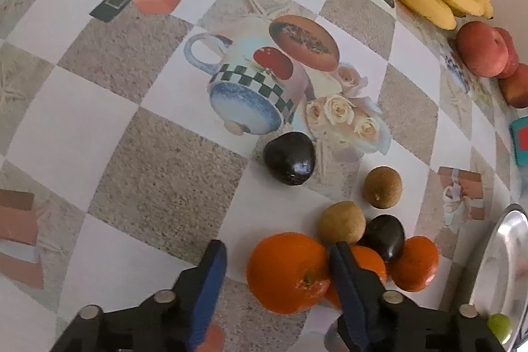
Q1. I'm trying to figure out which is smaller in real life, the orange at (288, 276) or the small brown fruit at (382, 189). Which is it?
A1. the small brown fruit

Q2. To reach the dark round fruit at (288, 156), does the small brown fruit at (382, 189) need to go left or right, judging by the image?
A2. left

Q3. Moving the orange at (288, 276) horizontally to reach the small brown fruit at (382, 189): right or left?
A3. right

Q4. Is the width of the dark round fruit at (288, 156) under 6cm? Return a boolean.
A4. true

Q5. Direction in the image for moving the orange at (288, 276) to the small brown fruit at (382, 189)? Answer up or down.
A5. up

